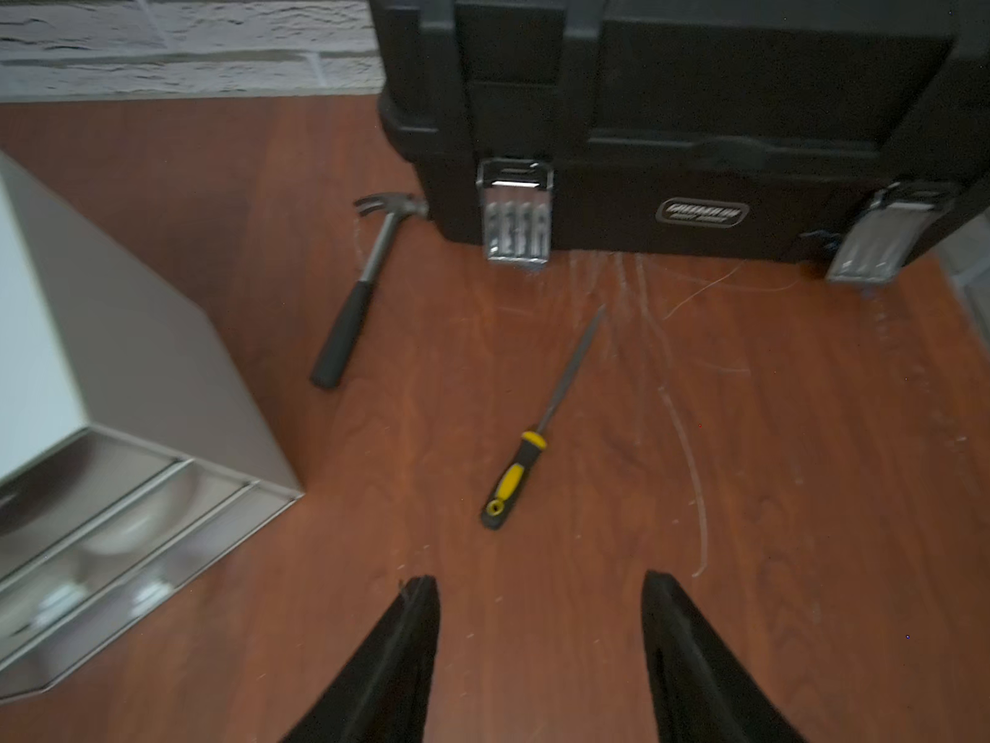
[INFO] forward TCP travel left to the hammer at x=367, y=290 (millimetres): 249
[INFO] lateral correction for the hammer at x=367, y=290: left
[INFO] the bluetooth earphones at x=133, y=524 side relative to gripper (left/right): left
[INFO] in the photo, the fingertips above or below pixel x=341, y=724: above
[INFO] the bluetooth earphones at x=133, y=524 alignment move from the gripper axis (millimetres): left: 185; down: 55
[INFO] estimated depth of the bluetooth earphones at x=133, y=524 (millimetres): 187
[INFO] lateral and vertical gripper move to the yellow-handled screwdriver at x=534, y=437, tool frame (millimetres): left: 9; down: 75
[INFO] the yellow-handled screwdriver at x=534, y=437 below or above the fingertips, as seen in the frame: above
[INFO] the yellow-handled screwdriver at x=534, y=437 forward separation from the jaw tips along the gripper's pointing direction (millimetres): 164
